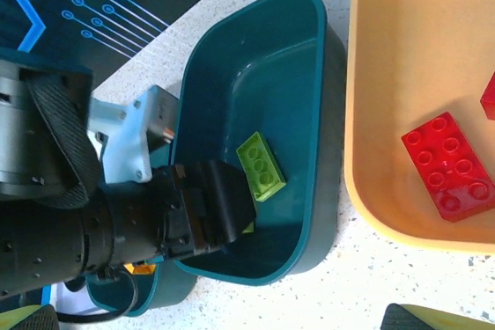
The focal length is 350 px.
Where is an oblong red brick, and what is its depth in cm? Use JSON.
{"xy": [450, 166], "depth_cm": 21.5}
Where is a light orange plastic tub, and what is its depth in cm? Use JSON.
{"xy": [389, 112], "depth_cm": 25.2}
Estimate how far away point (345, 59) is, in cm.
27.8
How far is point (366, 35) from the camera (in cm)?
23.6
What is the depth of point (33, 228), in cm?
17.0
